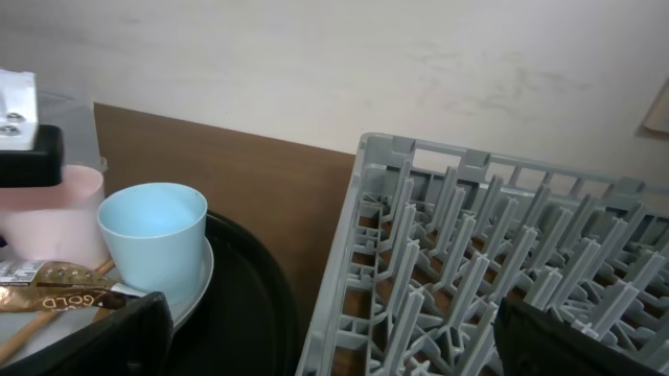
Which sideways direction is away from the pink cup located at (49,230) for the gripper, left or right?
right

Based on this photo, does the end effector appear right of the light-blue cup located at (152,215)? Yes or no?
Yes.

